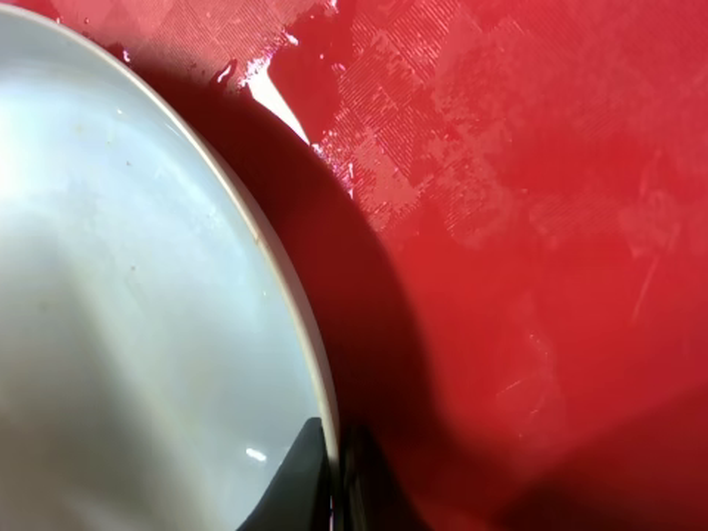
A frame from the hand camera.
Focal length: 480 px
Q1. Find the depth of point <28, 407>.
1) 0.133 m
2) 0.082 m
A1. 1

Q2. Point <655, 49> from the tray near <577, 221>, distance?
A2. 0.027 m.

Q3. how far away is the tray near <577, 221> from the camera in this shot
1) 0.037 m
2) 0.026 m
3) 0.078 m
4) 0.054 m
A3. 3

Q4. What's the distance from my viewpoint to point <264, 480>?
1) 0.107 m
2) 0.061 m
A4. 1

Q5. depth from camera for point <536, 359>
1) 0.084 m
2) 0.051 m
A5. 1

